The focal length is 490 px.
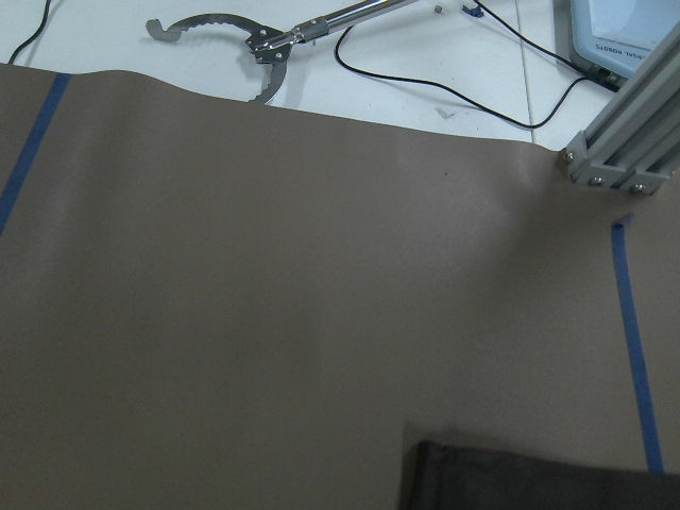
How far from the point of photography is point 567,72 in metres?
0.577

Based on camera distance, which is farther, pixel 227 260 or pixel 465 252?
pixel 465 252

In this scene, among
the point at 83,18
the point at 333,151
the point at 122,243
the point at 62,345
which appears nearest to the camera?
the point at 62,345

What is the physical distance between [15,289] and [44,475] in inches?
4.08

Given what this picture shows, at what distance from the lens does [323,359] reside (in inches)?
11.22

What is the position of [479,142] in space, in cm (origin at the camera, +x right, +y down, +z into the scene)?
(10.4, -8.6, 37.1)

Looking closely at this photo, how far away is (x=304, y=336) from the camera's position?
289mm

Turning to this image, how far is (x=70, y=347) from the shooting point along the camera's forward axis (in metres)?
0.269

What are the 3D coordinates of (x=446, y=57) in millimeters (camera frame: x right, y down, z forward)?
(121, -228, 562)

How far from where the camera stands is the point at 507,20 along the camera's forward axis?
60.6 centimetres

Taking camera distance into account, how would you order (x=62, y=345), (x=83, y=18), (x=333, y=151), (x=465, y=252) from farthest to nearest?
(x=83, y=18) > (x=333, y=151) > (x=465, y=252) > (x=62, y=345)

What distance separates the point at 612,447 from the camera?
28.5cm

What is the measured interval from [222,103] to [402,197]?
145 millimetres

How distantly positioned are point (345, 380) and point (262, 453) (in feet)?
0.193

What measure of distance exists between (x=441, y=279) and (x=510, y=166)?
0.112m

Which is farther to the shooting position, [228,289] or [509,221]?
[509,221]

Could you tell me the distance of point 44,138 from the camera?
32.3 centimetres

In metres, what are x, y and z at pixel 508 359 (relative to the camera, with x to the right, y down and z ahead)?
(0.102, 0.062, 0.300)

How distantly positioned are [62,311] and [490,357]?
249 mm

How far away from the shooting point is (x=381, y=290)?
0.309m

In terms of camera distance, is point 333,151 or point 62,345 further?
point 333,151

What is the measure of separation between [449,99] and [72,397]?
45.0 centimetres

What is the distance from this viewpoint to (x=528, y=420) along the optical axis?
11.23 inches
